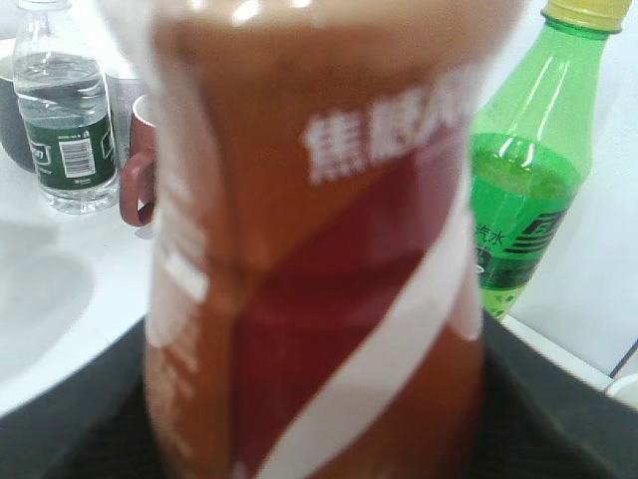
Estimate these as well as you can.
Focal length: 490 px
Prompt: What's the z-distance of point (570, 358) from the camera in inches? Answer in JSON.
Response: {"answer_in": 12.7}

Prompt: Q: distance between point (498, 330) and point (570, 358) in inches? Answer in JSON.
Response: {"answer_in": 10.6}

Prompt: How much farther from the viewer is point (18, 337) than point (583, 424) in inches? Answer in JSON.
Response: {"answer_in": 8.4}

Prompt: How far is point (552, 328) from where the picture was taken in inches? Answer in JSON.
Response: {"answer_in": 12.9}

Prompt: Say the depth of point (498, 330). Give it in inches. Answer in JSON.
Response: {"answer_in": 3.7}

Prompt: Please report how much more distance separates the camera from point (90, 244) than from point (516, 212). Give it in inches. Answer in JSON.
Response: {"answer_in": 5.4}

Prompt: What is the distance between point (552, 328) and point (90, 244), measured point to point in inches? Answer in JSON.
Response: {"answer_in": 12.5}

Prompt: Give me the direct distance from point (583, 424) to point (18, 337). Give it in inches. Answer in JSON.
Response: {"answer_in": 11.7}

